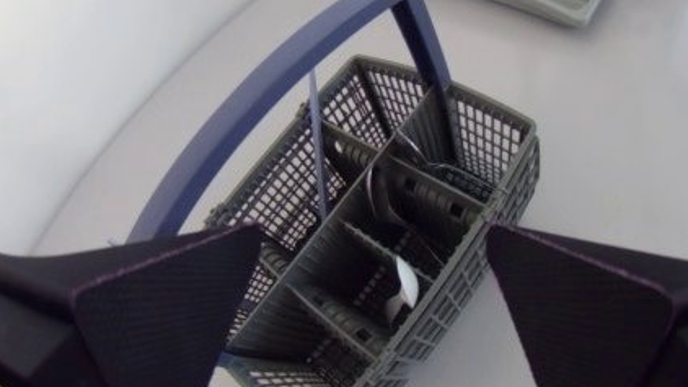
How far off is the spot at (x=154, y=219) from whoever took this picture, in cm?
12cm from the camera.

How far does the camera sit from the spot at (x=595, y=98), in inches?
12in or so.

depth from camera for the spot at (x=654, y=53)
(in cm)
It's 29cm away.

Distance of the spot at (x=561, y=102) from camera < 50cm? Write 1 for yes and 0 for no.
1

